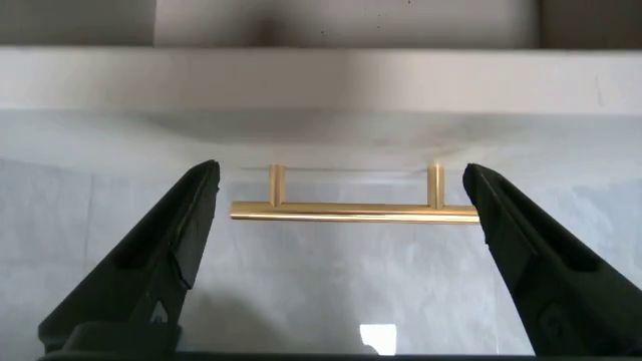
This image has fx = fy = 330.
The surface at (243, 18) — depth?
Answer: 30.5 centimeters.
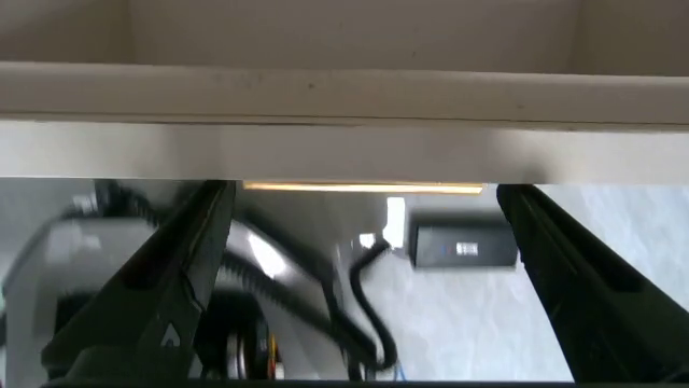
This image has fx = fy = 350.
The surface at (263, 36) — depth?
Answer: 25.0 centimeters.
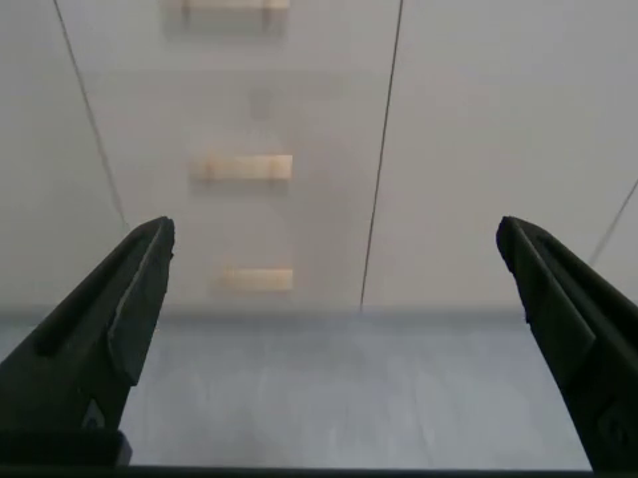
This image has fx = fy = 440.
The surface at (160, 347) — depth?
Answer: 91.1 centimeters.
